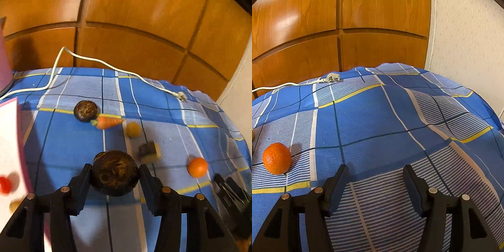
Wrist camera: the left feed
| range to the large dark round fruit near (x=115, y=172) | 94 mm |
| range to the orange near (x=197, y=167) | 171 mm |
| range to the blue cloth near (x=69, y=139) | 169 mm |
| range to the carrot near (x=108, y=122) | 196 mm |
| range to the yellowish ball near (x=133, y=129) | 203 mm |
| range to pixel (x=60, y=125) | 180 mm |
